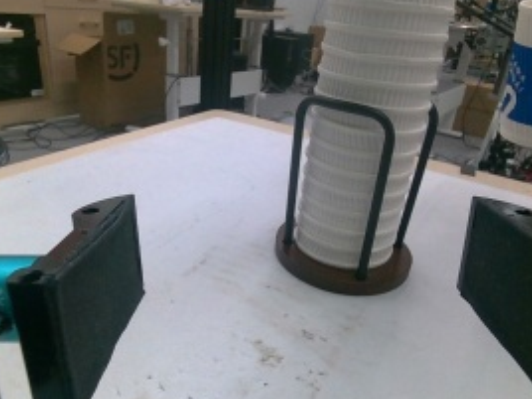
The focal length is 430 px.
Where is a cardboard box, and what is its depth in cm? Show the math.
Pixel: (120, 58)
Edge pixels: (110, 12), (116, 123)
Size in the image = sqrt((116 - 110)^2 + (123 - 12)^2) = 111 px
Real size ≈ 59.9 cm
Distance from the camera = focal length * real size / size in the image = 430 * 59.9 / 111 = 232.0 cm
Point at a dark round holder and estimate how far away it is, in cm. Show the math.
Pixel: (368, 280)
Edge pixels: (338, 293), (368, 107)
Size in the image = sqrt((368 - 338)^2 + (293 - 107)^2) = 188 px
Real size ≈ 12.7 cm
Distance from the camera = focal length * real size / size in the image = 430 * 12.7 / 188 = 29.0 cm
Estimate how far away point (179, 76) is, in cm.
225.9
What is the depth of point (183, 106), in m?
2.341
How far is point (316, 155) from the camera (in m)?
0.296
